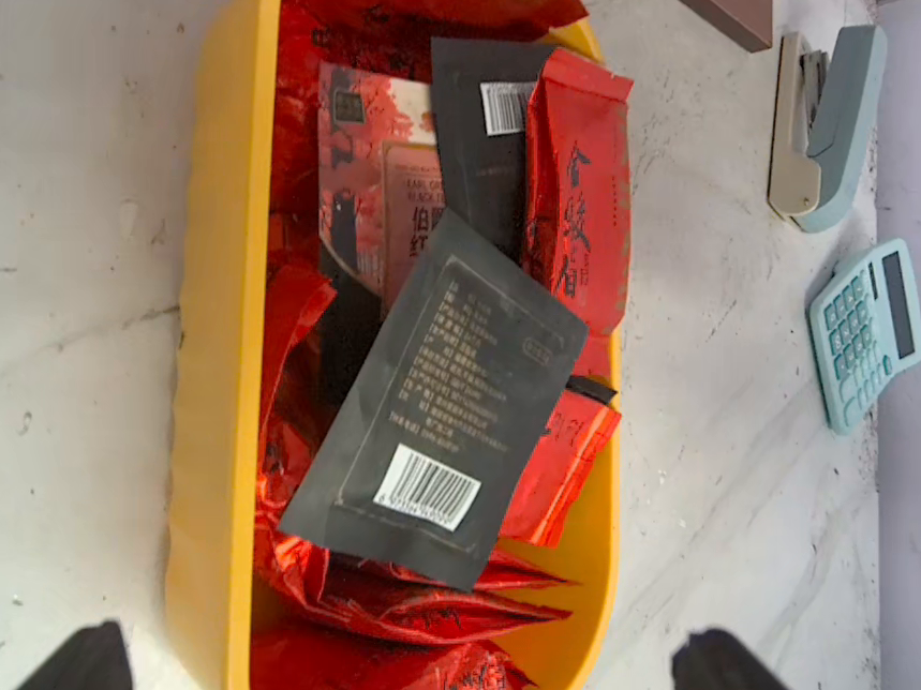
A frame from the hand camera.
Q1. I wonder which is bigger, the stapler or the red foil sachet seen at [575, 250]. Format: JSON
A1. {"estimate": "stapler"}

Q2. Depth of the stapler from the viewer? (Unit: inches) Format: JSON
A2. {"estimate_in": 21.6}

Q3. Which is nearer in depth, the red foil sachet seen at [575, 250] or the black barcode tea bag seen at [411, 481]? Format: JSON
A3. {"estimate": "black barcode tea bag"}

